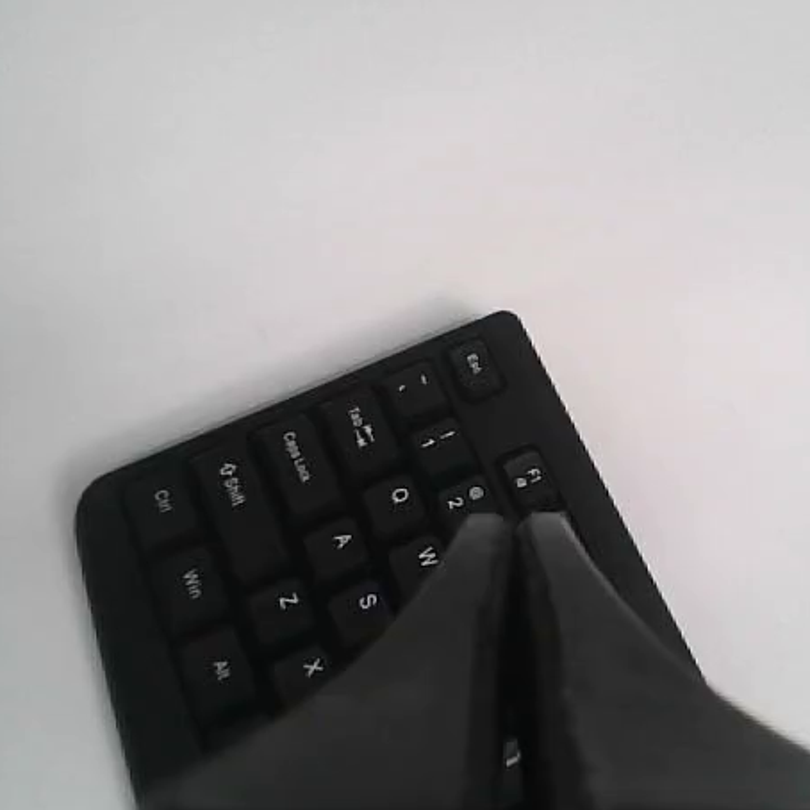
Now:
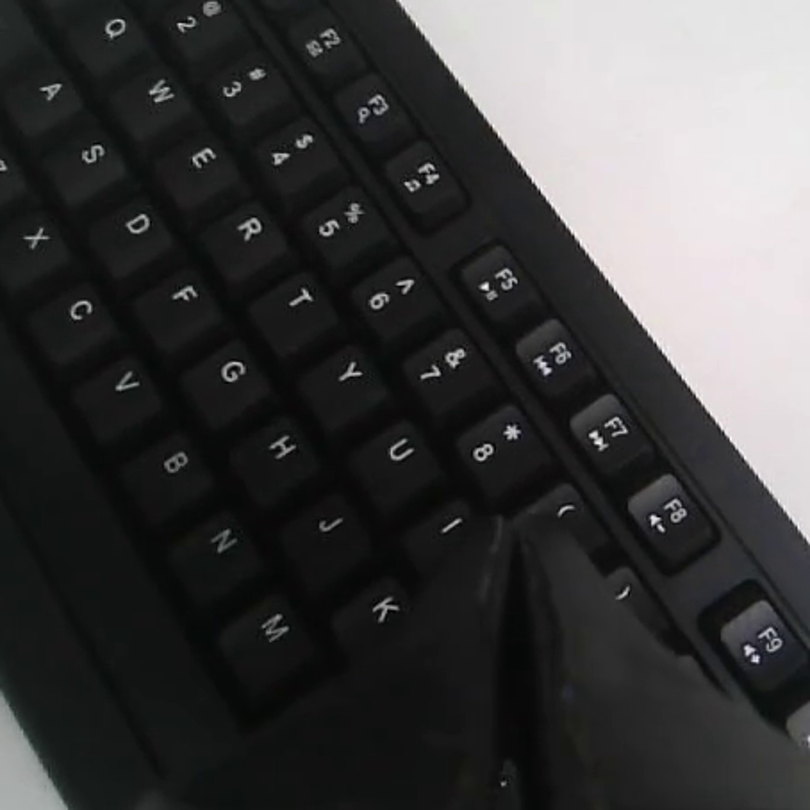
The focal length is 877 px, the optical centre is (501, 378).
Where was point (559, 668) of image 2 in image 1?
on the gripper
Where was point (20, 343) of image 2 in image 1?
hidden
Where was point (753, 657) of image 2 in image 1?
out of view
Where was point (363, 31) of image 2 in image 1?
[588, 528]
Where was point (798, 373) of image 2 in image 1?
out of view
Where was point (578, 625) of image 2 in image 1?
on the gripper
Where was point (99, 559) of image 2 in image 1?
out of view
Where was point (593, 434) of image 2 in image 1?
out of view
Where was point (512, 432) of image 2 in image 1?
out of view
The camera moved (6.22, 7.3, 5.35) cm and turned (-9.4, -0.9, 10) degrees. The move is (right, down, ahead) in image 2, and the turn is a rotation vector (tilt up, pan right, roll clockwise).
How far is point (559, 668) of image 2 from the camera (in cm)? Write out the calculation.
Match in image 1: it moves with the camera, so can't triangulate
Depth by eye ≈ 7.7 cm
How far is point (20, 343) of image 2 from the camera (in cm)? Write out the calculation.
Match in image 1: hidden, so can't triangulate
Depth by eye ≈ 18.1 cm
